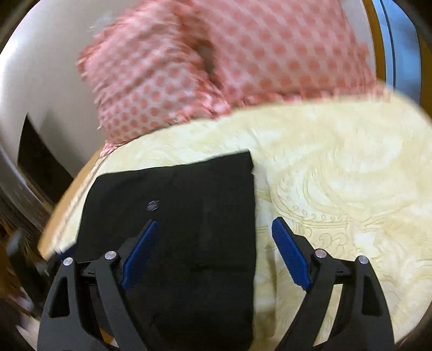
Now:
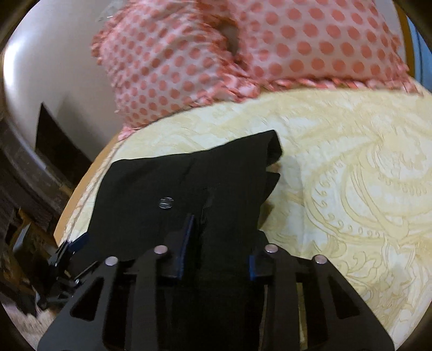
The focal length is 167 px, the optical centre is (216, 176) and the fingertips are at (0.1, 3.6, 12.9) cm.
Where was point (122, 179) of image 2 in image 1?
[107, 192]
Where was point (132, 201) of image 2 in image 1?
[118, 211]
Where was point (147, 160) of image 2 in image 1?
[130, 173]
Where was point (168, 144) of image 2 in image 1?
[150, 158]
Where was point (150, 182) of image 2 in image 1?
[134, 193]
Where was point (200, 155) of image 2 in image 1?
[182, 169]
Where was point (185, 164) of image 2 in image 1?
[168, 176]
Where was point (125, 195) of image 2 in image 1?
[111, 207]
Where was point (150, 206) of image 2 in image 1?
[138, 216]
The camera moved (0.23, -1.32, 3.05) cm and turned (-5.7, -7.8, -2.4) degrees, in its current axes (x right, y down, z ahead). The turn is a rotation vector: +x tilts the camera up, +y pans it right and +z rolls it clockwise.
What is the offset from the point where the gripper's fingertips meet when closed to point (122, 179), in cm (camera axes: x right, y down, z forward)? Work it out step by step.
Match in image 1: (107, 192)
Lens distortion: too large to triangulate
Depth ≈ 24.5 cm
Right of the camera ≈ -15.6 cm
Down from the camera ≈ 0.6 cm
Offset = (right, down, depth) - fingertips = (-15.6, 0.6, 24.5) - (0.1, 3.6, 12.9) = (-15.7, -3.0, 11.6) cm
Between the fingers? no
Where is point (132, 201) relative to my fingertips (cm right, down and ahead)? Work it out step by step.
Match in image 1: (118, 211)
Lens distortion: too large to triangulate
Depth ≈ 20.6 cm
Right of the camera ≈ -11.4 cm
Down from the camera ≈ 3.5 cm
Offset = (right, down, depth) - fingertips = (-11.4, 3.5, 20.6) - (0.1, 3.6, 12.9) = (-11.5, -0.1, 7.7) cm
Between the fingers? no
